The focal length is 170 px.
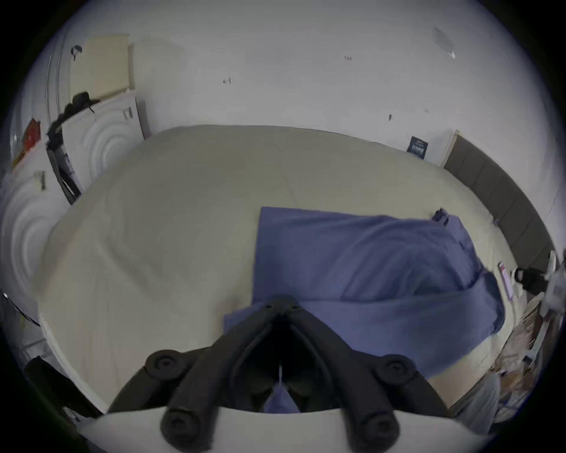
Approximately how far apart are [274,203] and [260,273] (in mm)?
151

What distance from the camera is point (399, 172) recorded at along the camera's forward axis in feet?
1.74

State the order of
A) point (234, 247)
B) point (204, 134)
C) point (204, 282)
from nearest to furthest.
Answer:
point (204, 282), point (234, 247), point (204, 134)

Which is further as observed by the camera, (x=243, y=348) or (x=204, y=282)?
(x=204, y=282)

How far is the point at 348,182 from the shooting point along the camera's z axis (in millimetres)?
413

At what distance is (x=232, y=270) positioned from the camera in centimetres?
22.5

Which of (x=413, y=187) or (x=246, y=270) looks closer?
(x=246, y=270)

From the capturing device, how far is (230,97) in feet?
2.37

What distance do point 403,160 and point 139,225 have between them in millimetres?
1043

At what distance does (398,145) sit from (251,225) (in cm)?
113.6

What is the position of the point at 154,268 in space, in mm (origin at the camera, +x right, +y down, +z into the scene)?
(-203, 64, 207)

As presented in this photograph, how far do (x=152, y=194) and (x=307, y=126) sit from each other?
854 mm

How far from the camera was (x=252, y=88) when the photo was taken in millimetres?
694

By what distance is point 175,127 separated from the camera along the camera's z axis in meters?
0.81

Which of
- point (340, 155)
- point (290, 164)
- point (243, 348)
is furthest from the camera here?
point (340, 155)

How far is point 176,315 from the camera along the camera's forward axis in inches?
6.69

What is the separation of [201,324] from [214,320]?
0.02m

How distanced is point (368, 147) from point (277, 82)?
1.919 ft

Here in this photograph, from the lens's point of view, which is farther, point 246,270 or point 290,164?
point 290,164

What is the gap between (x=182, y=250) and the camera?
236mm

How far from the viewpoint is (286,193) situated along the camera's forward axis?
0.35m

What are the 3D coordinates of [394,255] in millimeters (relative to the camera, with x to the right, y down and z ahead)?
(190, 49, 243)

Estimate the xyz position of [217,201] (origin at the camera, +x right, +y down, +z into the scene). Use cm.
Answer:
(-13.5, -5.3, 32.1)
